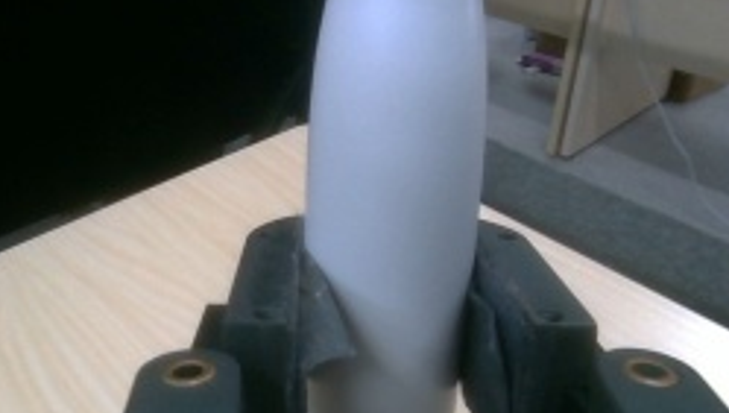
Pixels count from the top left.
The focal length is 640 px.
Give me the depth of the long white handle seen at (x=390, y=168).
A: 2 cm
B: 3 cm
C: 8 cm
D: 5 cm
C
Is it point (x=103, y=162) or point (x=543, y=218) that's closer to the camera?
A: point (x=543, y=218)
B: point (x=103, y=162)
B
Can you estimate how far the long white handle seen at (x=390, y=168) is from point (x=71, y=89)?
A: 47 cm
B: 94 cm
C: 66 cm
C
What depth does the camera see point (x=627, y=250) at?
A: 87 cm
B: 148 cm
B
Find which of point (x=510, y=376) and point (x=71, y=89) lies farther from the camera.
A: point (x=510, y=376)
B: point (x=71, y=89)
B
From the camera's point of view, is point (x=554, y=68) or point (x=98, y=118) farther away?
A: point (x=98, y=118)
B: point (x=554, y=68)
B
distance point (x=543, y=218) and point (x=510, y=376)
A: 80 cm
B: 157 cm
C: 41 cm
B
